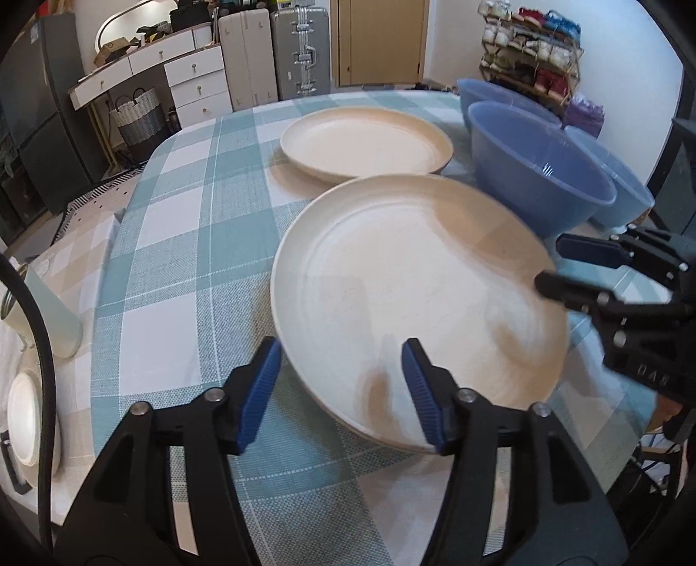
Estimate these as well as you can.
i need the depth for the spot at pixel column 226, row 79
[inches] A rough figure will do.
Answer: 58 inches
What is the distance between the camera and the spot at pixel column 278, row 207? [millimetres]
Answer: 268 millimetres
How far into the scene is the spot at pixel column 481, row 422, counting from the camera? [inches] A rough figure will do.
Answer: 2 inches
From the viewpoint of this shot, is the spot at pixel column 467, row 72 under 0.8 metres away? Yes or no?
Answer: no
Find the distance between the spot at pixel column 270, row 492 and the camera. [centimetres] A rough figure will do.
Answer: 12 centimetres
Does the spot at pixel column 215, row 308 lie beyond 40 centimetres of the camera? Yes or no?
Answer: no
